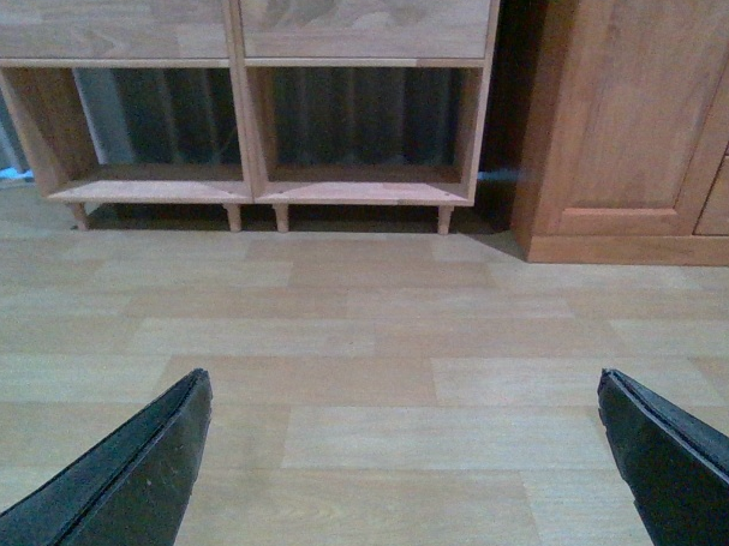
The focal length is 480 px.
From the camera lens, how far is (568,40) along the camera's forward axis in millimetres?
972

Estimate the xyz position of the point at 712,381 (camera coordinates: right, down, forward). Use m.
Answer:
(0.627, 0.195, 0.851)

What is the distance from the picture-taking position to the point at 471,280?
3.704 feet

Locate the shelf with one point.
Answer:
[233,107]

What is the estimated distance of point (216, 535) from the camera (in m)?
0.601

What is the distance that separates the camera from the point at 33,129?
4.146 feet

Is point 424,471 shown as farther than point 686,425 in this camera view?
Yes

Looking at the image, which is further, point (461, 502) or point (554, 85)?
point (554, 85)

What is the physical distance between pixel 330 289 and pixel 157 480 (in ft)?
3.326

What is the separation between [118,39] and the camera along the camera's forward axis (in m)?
1.079

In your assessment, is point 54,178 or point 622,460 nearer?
point 622,460

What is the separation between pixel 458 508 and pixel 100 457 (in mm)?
657

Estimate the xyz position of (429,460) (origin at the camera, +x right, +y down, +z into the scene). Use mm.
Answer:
(97, 280, 708)

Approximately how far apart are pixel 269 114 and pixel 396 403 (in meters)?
0.951

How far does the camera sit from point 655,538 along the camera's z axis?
3.33 inches

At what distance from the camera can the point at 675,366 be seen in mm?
885

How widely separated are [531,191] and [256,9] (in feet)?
2.508

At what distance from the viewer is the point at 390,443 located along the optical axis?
739 mm
